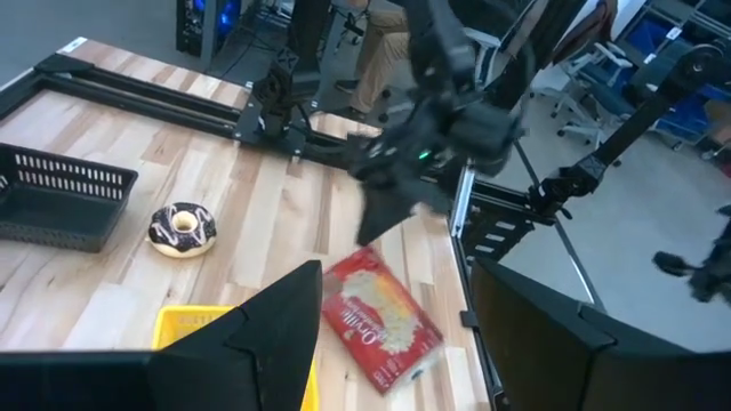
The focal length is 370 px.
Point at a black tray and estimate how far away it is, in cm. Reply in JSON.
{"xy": [64, 193], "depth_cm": 47.8}
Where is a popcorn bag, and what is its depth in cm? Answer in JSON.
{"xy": [390, 335], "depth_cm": 46.5}
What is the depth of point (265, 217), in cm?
57.4
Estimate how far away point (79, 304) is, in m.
0.398
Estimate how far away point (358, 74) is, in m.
2.556
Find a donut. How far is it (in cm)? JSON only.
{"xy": [181, 232], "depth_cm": 46.9}
